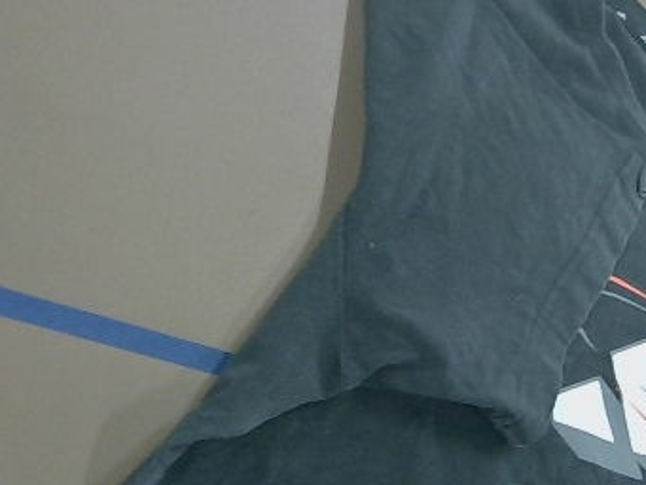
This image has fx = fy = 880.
**Depth comparison between point (14,0) and point (368,93): which is farther?**
point (368,93)

**Depth comparison between point (643,235) and point (209,484): which is farther?**
point (643,235)

**What's the straight distance from point (368,93) over to point (535,230) in cm? Round it. Just the number.**
11

**What's the camera's distance to point (484,12) in cm? Round it. Just the number.**
47

**What's the camera's distance to point (626,120) in cm? Round it. Just the number.**
49

